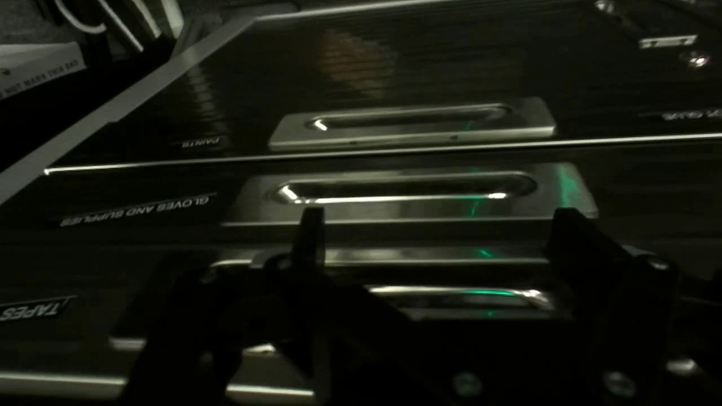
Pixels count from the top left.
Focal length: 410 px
- Pick the nearer of the spot at 540,235 and the spot at 610,369.
= spot at 610,369
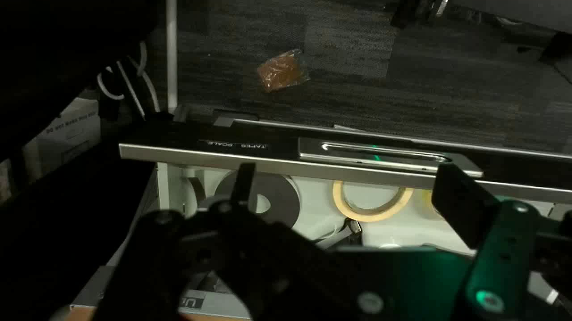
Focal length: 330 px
- Pick the nearer of the spot at 536,124 and the spot at 174,234.
= spot at 174,234
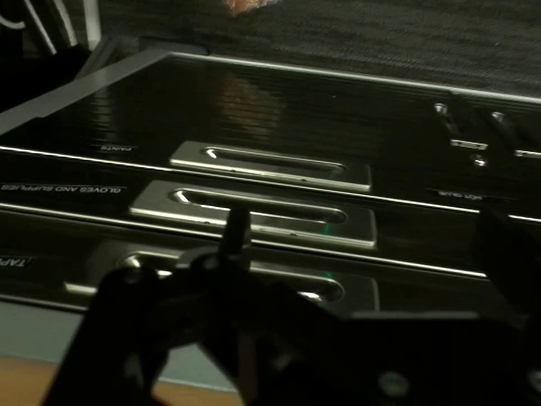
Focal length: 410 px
- Pick the nearer of the spot at 381,386 and the spot at 429,320.
= spot at 381,386
